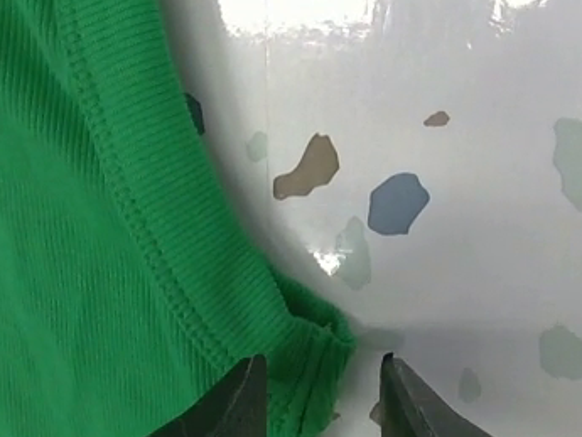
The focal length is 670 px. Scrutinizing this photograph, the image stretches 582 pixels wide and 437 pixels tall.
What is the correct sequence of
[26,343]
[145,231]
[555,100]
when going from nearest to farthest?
[555,100] < [145,231] < [26,343]

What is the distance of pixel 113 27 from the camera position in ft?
0.493

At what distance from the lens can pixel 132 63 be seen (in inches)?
5.94

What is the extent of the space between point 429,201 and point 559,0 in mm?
46

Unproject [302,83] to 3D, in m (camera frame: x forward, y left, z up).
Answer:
(0.151, -0.003, 0.029)

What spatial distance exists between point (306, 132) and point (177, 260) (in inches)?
1.63

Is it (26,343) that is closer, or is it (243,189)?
(243,189)

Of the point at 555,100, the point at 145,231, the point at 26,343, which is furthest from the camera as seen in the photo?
the point at 26,343

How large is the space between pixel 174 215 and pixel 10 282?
6.6 cm

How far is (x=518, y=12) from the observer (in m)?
0.131

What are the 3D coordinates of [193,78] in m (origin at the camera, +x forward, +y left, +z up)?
(0.161, 0.023, 0.032)

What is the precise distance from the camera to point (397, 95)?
14.3 cm

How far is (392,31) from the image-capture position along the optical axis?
0.141 metres

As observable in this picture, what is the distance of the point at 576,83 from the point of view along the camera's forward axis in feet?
0.424

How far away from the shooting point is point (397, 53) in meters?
0.141

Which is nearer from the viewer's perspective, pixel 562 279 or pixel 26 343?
pixel 562 279

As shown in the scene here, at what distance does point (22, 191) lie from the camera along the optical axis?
0.179m

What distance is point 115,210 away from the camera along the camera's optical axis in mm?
167

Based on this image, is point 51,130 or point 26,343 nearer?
point 51,130

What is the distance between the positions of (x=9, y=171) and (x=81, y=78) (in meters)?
0.042

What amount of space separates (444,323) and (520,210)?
31 mm

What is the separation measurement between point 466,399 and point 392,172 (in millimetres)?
56

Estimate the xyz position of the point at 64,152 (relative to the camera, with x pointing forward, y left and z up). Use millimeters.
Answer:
(167, 55, 16)
